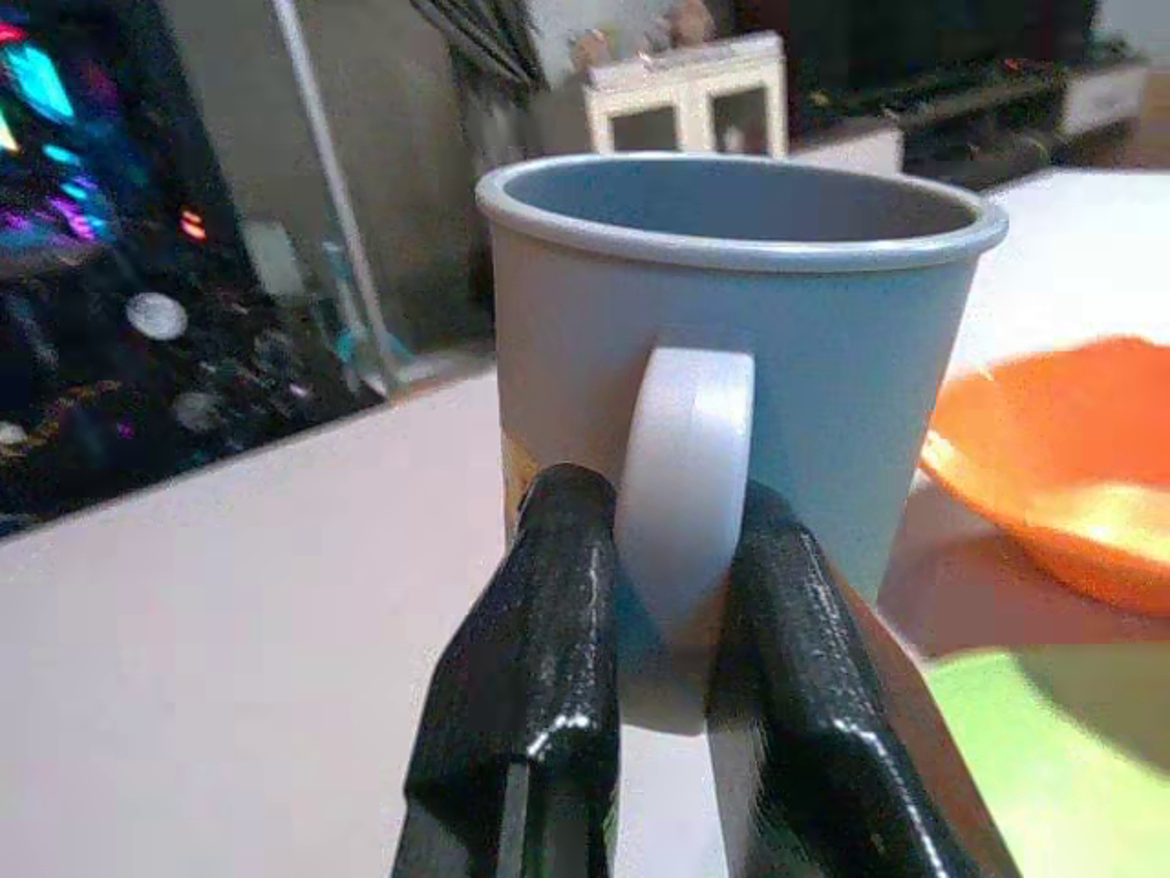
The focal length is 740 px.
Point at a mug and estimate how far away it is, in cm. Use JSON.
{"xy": [721, 321], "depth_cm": 9.0}
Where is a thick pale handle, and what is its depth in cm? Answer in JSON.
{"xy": [684, 476], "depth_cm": 7.4}
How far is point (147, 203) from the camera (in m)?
0.902
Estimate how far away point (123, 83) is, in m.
0.857
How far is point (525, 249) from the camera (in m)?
0.103
